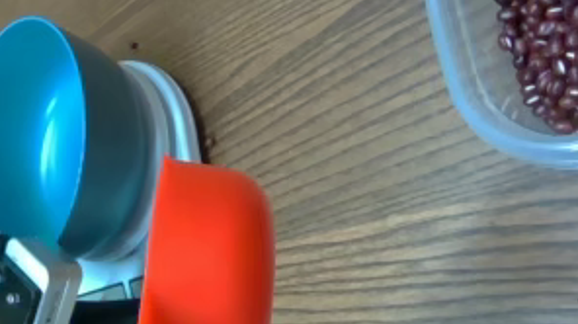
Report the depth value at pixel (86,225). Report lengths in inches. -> Around 13.9 inches.
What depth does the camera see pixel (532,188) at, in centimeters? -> 29.8 centimeters.
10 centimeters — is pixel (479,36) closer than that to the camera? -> No.
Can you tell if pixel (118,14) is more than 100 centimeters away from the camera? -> No.
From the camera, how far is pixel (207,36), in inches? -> Roughly 17.0 inches from the viewpoint.
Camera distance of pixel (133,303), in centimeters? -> 38.9 centimeters or so.
